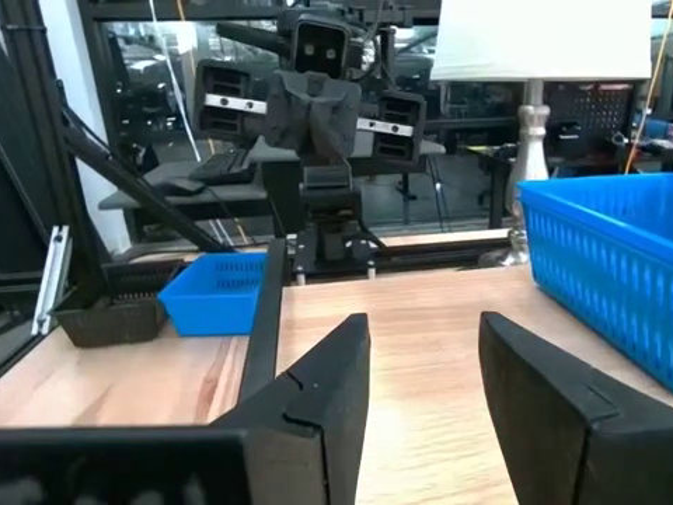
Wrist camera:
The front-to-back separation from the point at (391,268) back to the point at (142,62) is 2898 millimeters.
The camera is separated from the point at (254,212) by 1129 millimeters.
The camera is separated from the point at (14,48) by 613 millimeters.
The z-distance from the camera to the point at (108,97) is 3664 millimeters.
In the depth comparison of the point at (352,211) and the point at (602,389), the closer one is the point at (602,389).
